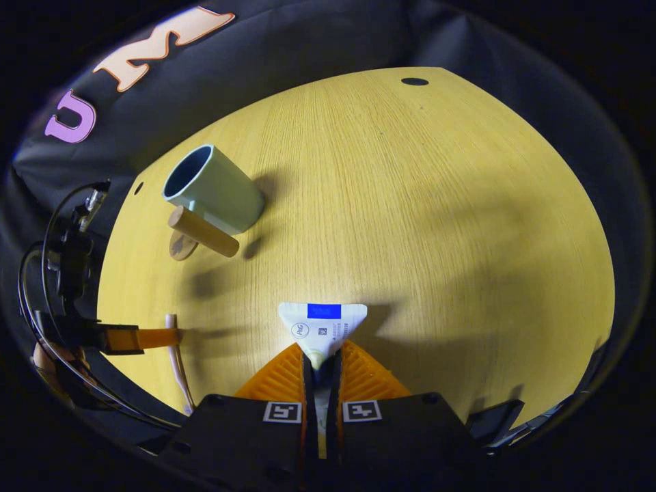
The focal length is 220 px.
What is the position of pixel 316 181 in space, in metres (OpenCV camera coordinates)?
(-0.013, -0.083, 0.239)

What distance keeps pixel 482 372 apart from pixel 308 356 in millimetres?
143

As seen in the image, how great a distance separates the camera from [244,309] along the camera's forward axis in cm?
20.5

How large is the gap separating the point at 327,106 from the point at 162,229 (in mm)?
386

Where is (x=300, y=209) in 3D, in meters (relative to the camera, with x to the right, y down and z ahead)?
(-0.029, -0.044, 0.230)

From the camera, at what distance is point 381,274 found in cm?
17.6

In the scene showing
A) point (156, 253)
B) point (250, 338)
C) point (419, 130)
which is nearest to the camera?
point (250, 338)

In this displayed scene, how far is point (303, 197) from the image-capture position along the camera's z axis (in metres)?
0.23

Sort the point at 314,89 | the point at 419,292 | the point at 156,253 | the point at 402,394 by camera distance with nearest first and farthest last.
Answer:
the point at 402,394, the point at 419,292, the point at 156,253, the point at 314,89

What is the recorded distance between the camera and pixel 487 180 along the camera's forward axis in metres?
0.17

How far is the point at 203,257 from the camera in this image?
0.25 meters

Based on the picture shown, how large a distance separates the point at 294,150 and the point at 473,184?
23.1cm

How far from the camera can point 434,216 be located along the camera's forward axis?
18.0cm

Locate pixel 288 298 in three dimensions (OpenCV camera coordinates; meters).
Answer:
(-0.036, 0.055, 0.194)

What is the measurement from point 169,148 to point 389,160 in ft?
2.27

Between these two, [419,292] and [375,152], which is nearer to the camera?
[419,292]

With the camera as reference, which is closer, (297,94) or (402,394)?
(402,394)

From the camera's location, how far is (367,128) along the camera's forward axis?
25.2 cm

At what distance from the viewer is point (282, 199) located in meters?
0.24

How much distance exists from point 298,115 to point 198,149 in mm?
218

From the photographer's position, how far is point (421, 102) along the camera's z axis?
249 mm

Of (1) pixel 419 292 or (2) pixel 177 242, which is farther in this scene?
(2) pixel 177 242

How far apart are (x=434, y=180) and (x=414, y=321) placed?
152 mm
